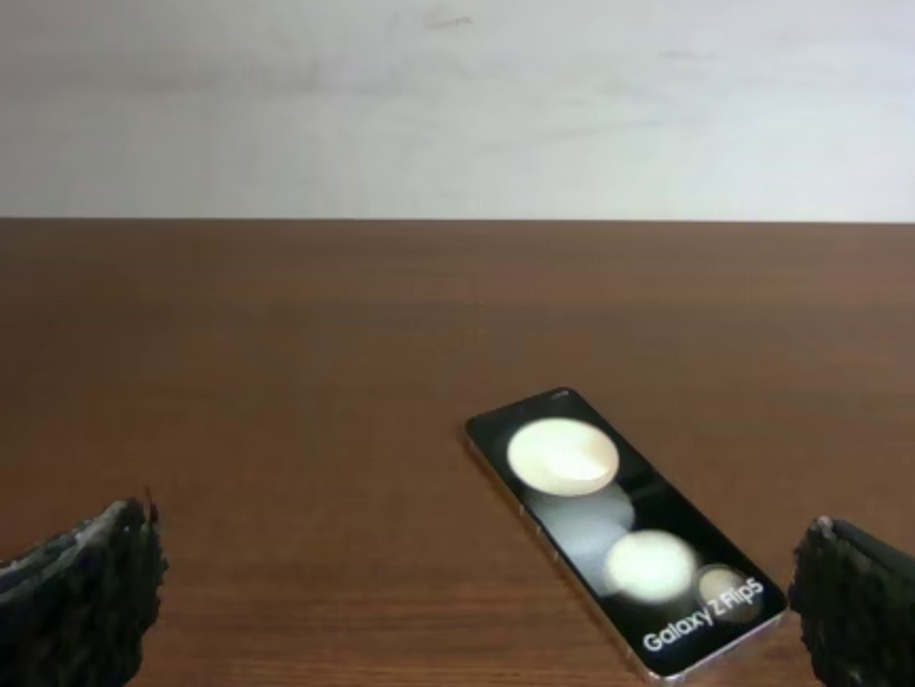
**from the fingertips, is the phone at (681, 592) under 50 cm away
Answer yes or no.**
Yes

